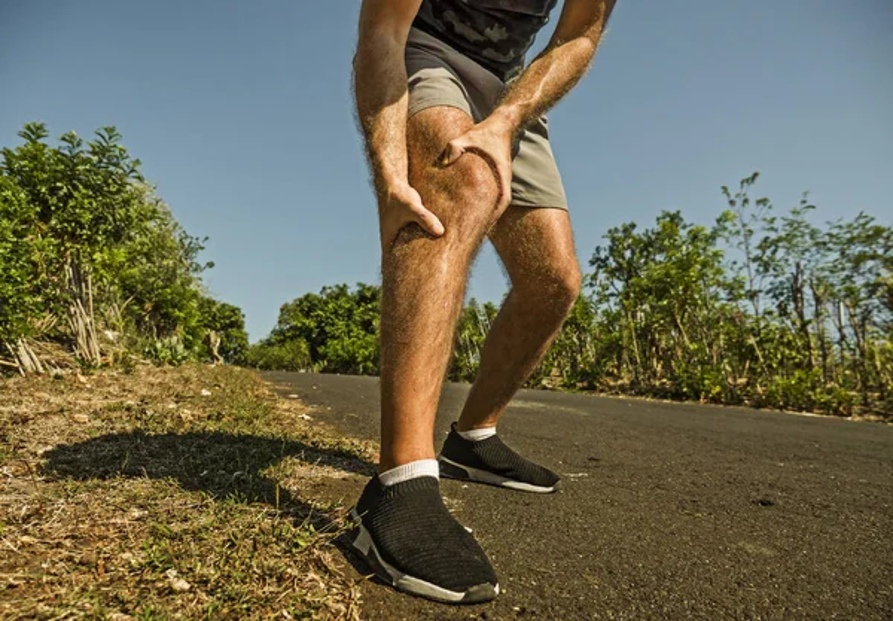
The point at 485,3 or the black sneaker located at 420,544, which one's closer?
black sneaker located at 420,544
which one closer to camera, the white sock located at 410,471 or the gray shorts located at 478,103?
white sock
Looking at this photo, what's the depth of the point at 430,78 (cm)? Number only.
82.7
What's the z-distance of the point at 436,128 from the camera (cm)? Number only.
76.8
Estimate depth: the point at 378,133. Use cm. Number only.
76.3
